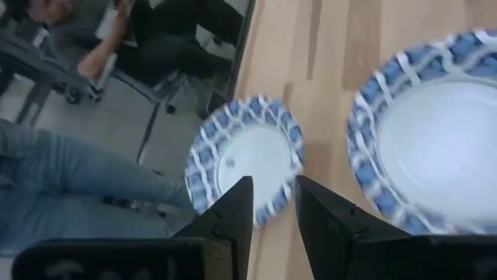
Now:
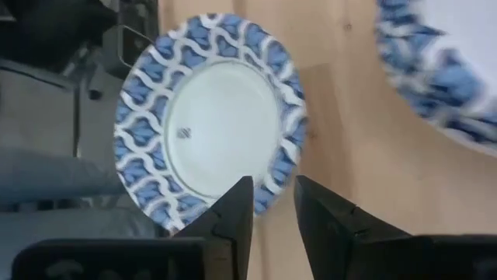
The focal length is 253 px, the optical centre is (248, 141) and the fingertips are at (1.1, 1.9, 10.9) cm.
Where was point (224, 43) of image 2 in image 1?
[269, 116]
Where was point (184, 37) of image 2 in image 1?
[247, 106]
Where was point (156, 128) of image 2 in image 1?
[214, 156]
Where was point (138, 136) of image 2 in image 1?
[203, 158]
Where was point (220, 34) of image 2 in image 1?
[269, 111]
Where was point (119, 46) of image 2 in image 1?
[208, 100]
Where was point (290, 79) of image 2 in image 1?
[298, 150]
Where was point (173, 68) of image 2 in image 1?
[235, 122]
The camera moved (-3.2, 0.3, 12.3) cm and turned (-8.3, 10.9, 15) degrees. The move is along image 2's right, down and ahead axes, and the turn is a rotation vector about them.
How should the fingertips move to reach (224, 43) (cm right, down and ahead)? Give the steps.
Match in image 1: (269, 116)
Lens distortion: small
Without the rotation = (269, 116) rotated by (8.3, -10.9, -15) degrees = (209, 80)
Parallax in y = 80 - 43 = 37 px
Pixels from centre = 80 - 141 = -61 px
Depth = (focal length · move down - pixels from centre · move ahead) / parallax = (253 · 0.3 - (-61) · 12.3) / 37 = (75.9 - (-750.3)) / 37 = 826.2 / 37 = 22.3 cm
Right of the camera = (x - centre x) · depth / focal length = (224 - 248) · 22.3 / 253 = -2.1 cm
Down from the camera = (y - centre y) · depth / focal length = (43 - 141) · 22.3 / 253 = -8.6 cm
Offset = (right, down, depth) - fingertips = (-2.1, -8.6, 22.3) - (1.1, 1.9, 10.9) = (-3.2, -10.5, 11.4) cm
Between the fingers? no
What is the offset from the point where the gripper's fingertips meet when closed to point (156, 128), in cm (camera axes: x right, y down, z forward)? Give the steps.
Match in image 1: (214, 156)
Lens distortion: small
Without the rotation = (214, 156) rotated by (8.3, -10.9, -15) degrees = (164, 135)
Parallax in x = 164 - 156 = 8 px, too small to triangulate
Depth by eye ≈ 25.5 cm
Right of the camera = (x - centre x) · depth / focal length = (156 - 248) · 25.5 / 253 = -9.3 cm
Down from the camera = (y - centre y) · depth / focal length = (128 - 141) · 25.5 / 253 = -1.3 cm
Offset = (right, down, depth) - fingertips = (-9.3, -1.3, 25.5) - (1.1, 1.9, 10.9) = (-10.4, -3.2, 14.6) cm
Between the fingers? no
